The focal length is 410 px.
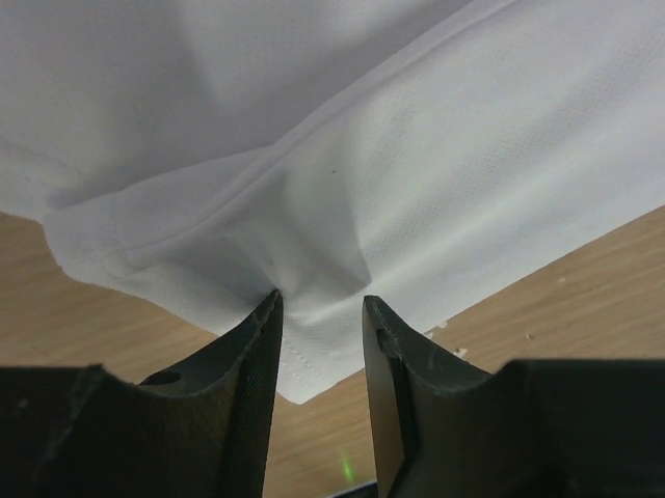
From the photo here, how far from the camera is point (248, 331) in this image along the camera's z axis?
0.104 m

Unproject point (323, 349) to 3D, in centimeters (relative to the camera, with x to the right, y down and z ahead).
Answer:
(-0.4, 4.3, 18.1)

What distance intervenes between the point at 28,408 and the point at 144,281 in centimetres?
10.0

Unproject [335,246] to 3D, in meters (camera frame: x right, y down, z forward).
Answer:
(0.001, -0.002, 0.136)

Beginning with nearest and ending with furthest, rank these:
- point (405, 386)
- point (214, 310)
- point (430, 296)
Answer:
point (405, 386), point (214, 310), point (430, 296)

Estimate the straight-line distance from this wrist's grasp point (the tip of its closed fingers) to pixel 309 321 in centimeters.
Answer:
1.9

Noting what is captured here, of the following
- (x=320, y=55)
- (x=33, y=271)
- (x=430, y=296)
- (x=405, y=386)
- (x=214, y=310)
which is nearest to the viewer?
(x=405, y=386)

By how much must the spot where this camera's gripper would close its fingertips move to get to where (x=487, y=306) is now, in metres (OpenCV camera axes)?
(0.081, 0.010, 0.055)

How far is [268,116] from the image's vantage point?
10.1cm

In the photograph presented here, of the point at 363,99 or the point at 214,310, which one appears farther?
the point at 214,310

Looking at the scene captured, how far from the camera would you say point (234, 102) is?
96mm

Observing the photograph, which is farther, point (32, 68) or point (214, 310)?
point (214, 310)

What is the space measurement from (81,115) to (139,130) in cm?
1.2

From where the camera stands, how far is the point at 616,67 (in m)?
0.117

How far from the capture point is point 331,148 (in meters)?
0.111

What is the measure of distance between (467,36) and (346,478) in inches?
15.24

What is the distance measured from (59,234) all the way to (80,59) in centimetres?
4.8

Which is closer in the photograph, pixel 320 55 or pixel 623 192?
pixel 320 55

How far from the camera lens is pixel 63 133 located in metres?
0.090

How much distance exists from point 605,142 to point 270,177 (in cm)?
11.6

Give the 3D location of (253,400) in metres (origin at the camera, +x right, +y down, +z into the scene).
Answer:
(-0.017, 0.031, 0.085)

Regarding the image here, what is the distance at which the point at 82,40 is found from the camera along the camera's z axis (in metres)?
0.079

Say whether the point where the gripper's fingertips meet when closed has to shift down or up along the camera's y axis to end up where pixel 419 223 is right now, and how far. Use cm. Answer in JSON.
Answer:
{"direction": "up", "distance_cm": 2.8}

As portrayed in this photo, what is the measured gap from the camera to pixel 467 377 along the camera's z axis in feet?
0.242

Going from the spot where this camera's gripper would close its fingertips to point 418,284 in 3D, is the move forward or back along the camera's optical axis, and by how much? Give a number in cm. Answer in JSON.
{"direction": "forward", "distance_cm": 2.0}

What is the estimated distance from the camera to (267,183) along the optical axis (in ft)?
0.371

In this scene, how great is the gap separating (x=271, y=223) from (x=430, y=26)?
2.64 inches
